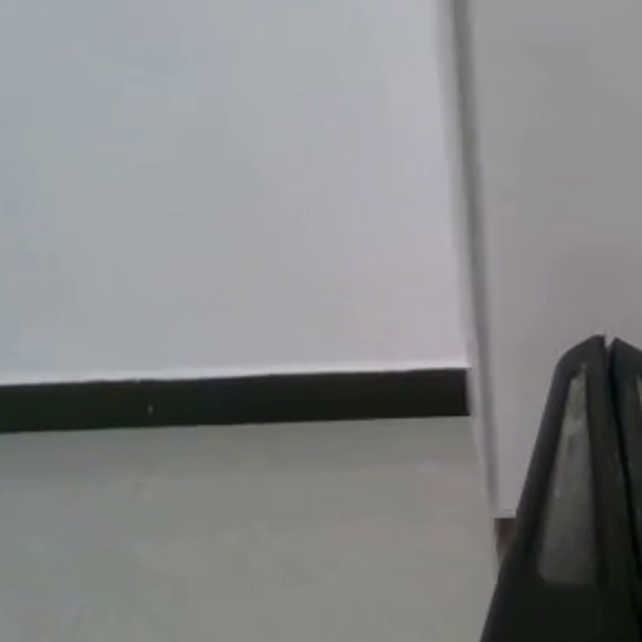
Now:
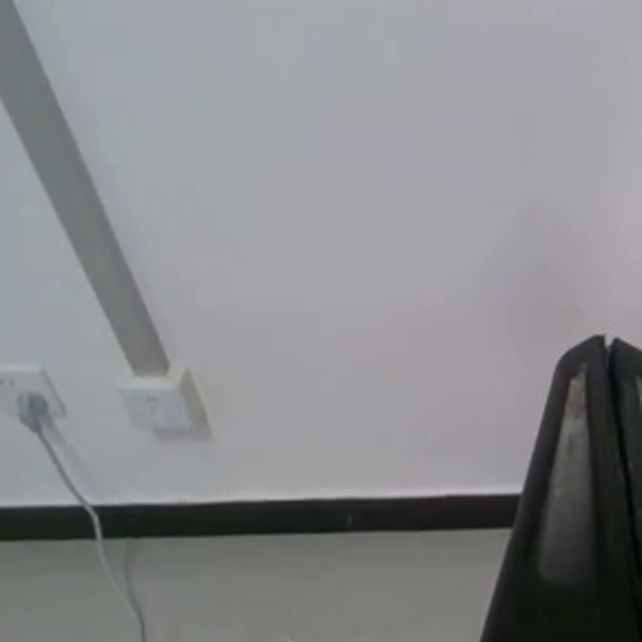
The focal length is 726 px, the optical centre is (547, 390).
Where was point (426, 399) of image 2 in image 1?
[202, 236]
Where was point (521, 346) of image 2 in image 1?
[304, 155]
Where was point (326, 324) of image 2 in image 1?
[50, 123]
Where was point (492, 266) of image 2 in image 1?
[240, 31]
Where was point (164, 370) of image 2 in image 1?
out of view
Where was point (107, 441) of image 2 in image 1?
out of view
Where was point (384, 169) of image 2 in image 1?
out of view
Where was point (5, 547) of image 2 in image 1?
out of view
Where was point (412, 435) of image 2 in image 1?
[198, 289]
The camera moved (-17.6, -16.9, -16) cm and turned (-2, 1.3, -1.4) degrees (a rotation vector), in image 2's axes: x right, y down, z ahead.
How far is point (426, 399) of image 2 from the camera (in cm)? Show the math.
Match in image 1: (202, 236)
Lens distortion: small
Corrected for the turn = (202, 236) rotated by (2, -1.3, 1.4) degrees = (183, 199)
Disparity in x = 183 − 426 = -243 px
Pixels from centre = 183 − 547 = -364 px
Depth = (focal length × move right − pixels from centre × move ahead) ÷ disparity = (726 × (-17.6) − (-364) × (-16)) ÷ (-243) = (-12777.6 − 5824) ÷ (-243) = -18601.6 ÷ (-243) = 76.5 cm
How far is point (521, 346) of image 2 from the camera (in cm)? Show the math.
Match in image 1: (304, 155)
Lens distortion: small
Corrected for the turn = (304, 155) rotated by (2, -1.3, 1.4) degrees = (289, 118)
Disparity in x = 289 − 521 = -232 px
Pixels from centre = 289 − 547 = -258 px
Depth = (focal length × move right − pixels from centre × move ahead) ÷ disparity = (726 × (-17.6) − (-258) × (-16)) ÷ (-232) = (-12777.6 − 4128) ÷ (-232) = -16905.6 ÷ (-232) = 72.9 cm
